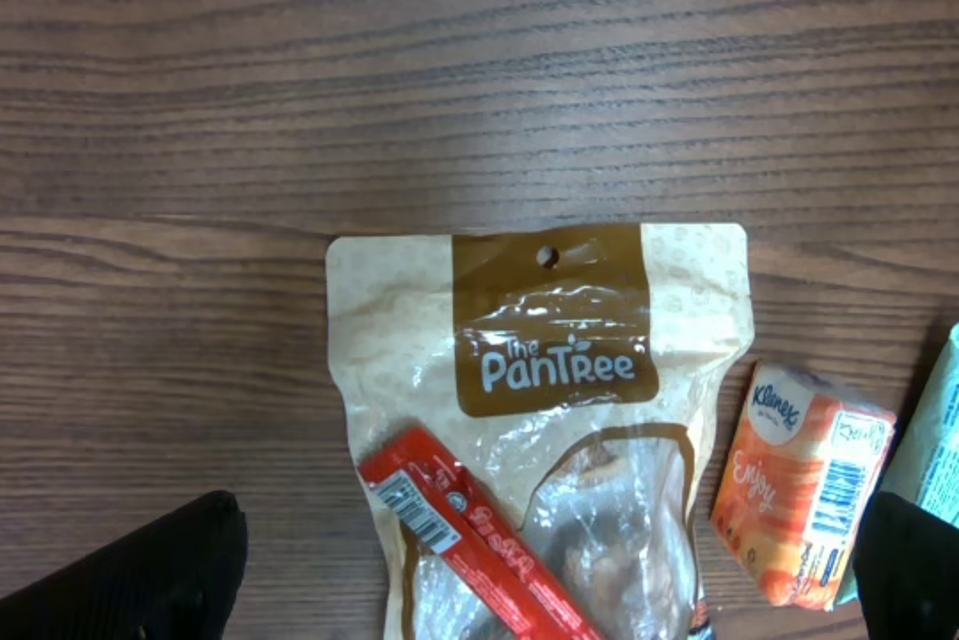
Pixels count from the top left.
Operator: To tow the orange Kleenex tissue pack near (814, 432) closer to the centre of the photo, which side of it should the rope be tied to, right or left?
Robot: left
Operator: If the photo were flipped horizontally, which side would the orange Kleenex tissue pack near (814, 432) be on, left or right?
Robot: left
